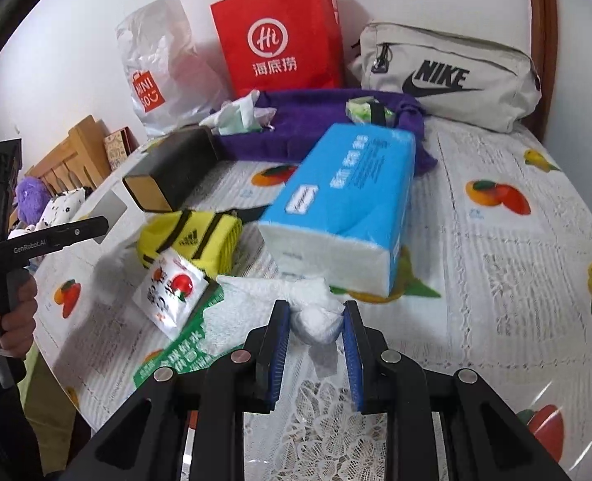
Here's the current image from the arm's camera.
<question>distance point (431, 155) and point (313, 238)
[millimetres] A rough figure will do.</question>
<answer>The distance is about 227 mm.</answer>
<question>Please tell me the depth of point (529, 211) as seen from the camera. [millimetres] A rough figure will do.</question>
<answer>187 mm, roughly.</answer>
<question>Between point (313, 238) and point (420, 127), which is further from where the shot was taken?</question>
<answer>Probably point (420, 127).</answer>
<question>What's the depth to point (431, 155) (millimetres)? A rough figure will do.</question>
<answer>Maybe 275 mm.</answer>
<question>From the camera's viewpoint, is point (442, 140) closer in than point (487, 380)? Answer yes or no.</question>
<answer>No.</answer>
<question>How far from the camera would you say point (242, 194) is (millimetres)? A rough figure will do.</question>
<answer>Roughly 290 mm.</answer>
